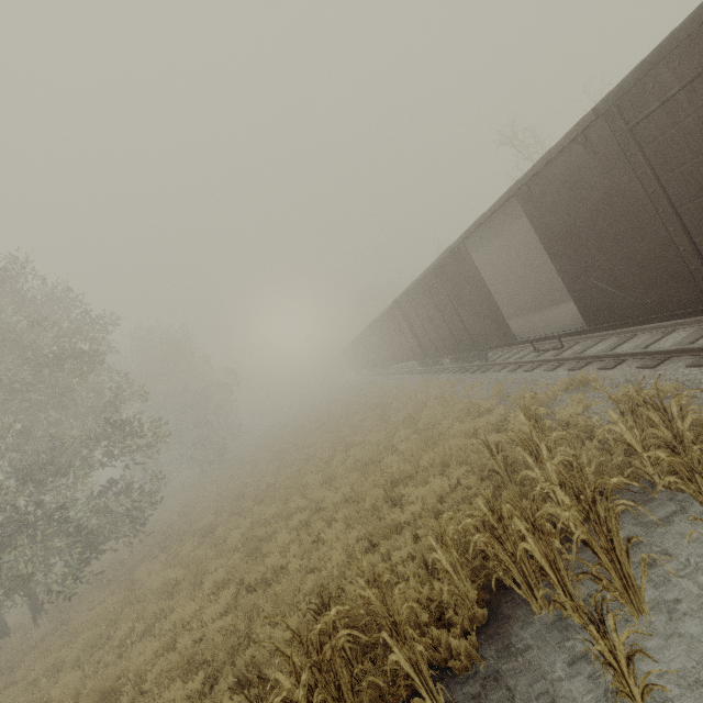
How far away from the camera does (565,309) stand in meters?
11.3

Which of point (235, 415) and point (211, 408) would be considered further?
point (235, 415)

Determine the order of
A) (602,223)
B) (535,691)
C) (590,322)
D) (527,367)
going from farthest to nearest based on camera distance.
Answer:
(527,367)
(590,322)
(602,223)
(535,691)

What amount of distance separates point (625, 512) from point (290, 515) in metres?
8.99

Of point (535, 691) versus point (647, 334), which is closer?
point (535, 691)

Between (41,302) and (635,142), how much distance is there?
2302cm

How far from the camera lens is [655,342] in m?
8.42

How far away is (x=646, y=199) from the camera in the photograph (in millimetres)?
5477

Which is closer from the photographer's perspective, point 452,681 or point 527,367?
point 452,681

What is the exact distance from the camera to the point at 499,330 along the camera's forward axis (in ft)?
36.4

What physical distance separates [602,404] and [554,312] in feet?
17.4

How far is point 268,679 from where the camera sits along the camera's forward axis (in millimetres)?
5566

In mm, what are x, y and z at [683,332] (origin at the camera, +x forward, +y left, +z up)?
(8180, -7732, 447)

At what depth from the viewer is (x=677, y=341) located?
7770 millimetres

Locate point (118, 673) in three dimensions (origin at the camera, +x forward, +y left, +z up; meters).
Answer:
(7.43, 4.93, -6.81)

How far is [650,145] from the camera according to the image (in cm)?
511

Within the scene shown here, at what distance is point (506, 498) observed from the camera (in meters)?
6.23

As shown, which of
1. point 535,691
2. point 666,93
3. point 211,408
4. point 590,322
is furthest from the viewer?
point 211,408

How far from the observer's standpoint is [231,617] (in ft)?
23.3

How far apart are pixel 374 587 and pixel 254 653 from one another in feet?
7.62

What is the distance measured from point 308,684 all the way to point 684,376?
25.2ft
